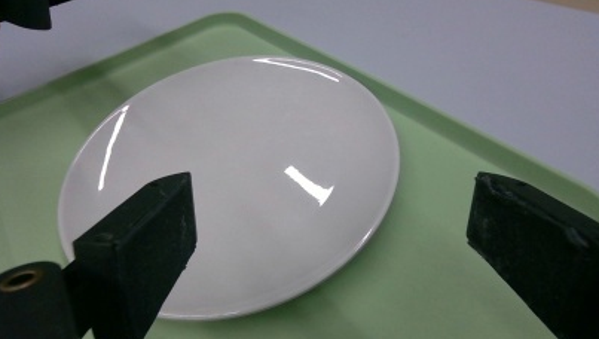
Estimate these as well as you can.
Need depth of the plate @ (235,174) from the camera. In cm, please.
~20.9 centimetres
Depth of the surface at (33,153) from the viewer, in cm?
~24.6 centimetres
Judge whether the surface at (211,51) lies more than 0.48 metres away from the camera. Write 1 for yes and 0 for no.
0
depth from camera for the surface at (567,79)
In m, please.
~0.249 metres
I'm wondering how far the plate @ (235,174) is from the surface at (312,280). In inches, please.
~3.6 inches
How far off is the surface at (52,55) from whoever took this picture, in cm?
~34.6 centimetres
